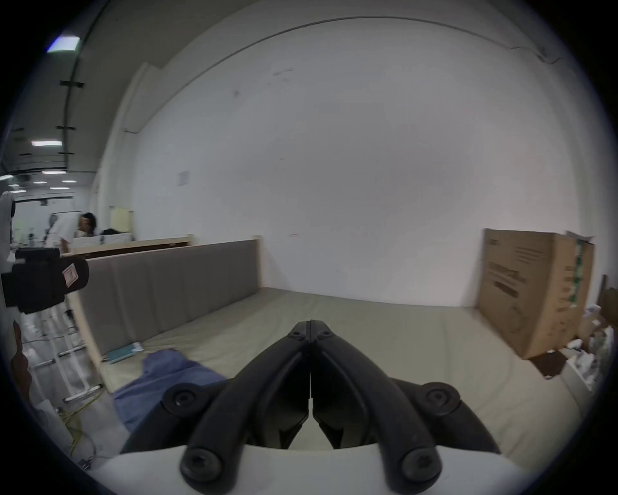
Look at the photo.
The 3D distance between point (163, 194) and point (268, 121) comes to 1696 millimetres.
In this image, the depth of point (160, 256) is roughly 600 millimetres.
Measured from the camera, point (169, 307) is 627 millimetres away.
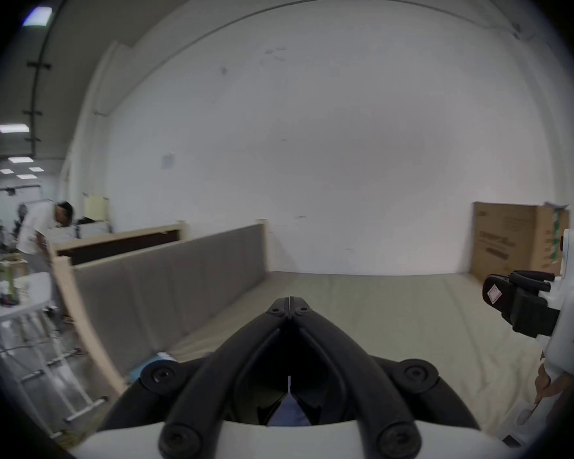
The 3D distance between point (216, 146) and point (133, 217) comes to 1637 millimetres.
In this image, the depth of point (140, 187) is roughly 1774 millimetres.
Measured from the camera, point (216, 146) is 1359 millimetres away.
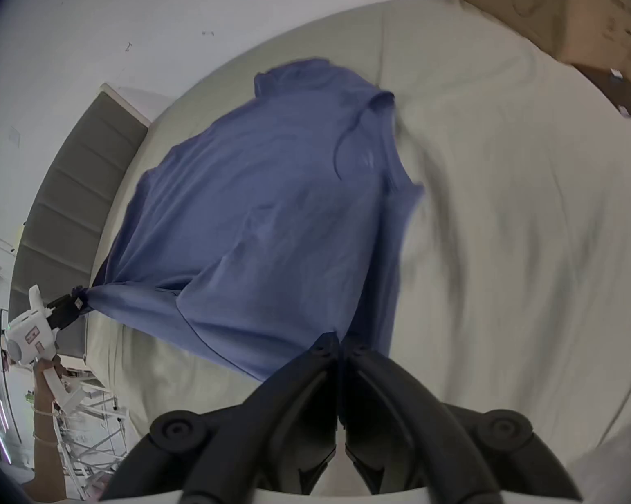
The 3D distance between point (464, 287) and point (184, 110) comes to 877 millimetres.
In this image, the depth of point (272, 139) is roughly 301 millimetres.
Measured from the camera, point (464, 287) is 166 millimetres away.
